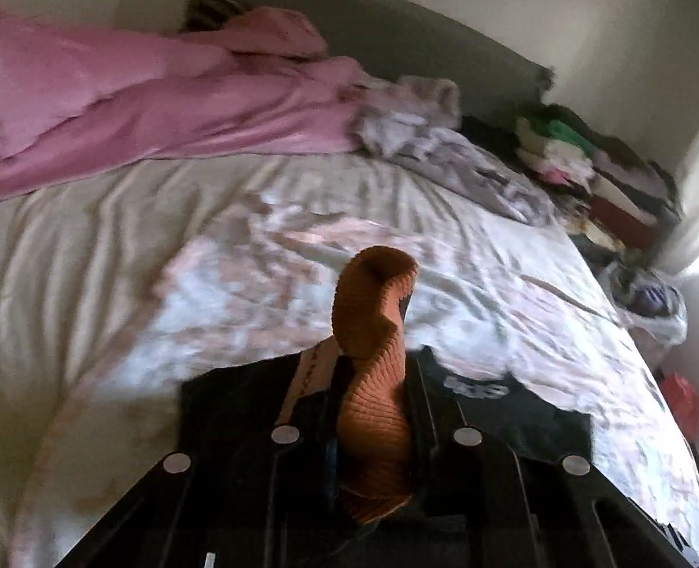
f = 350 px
Input: For this image, determine the depth of point column 289, row 247.
(A) 2124 mm (B) 4431 mm (C) 1018 mm (D) 488 mm
Output: D
Input: How far into the scene is point column 500, row 147, counting from the camera?
(A) 471 mm (B) 3106 mm (C) 883 mm (D) 1656 mm
Output: D
Input: Point column 342, row 199 — depth?
(A) 271 mm (B) 431 mm (C) 683 mm
Output: C
Input: What's the camera-distance offset of point column 531, row 24 beyond point column 620, row 324?
(A) 574 mm (B) 1156 mm (C) 814 mm
Output: C
Input: Looking at this photo, what's the depth of point column 420, row 361?
(A) 945 mm (B) 379 mm (C) 599 mm (D) 1490 mm
Output: B
Input: In this picture, how far from the camera is point column 622, row 102?
(A) 1679 mm (B) 857 mm
Output: A
Input: how far is point column 622, row 102 from point column 342, row 199 in real life
(A) 1182 mm (B) 1688 mm (C) 2409 mm (D) 828 mm
Output: C
Input: What is the true 3D distance from point column 620, row 324 to point column 531, row 24?
(A) 5072 mm (B) 1913 mm (C) 3115 mm
Output: B
